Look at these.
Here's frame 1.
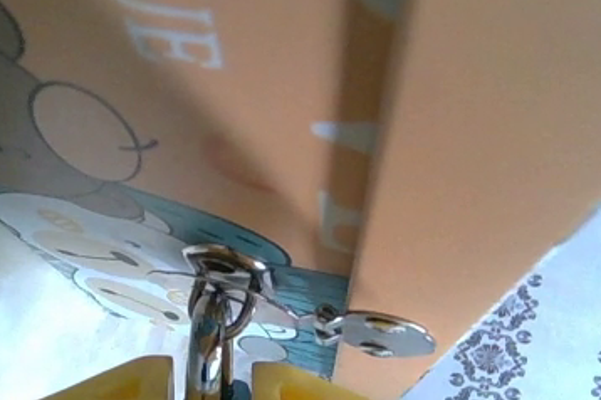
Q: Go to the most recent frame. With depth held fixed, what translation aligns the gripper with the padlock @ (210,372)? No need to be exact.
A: 0 mm right and 13 mm up
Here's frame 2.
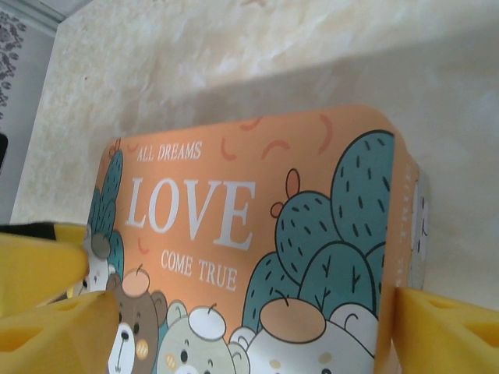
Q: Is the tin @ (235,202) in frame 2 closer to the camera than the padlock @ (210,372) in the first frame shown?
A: no
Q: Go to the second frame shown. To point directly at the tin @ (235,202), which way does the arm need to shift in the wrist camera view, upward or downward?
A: up
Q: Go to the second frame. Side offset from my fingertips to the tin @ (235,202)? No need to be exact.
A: 6 mm left
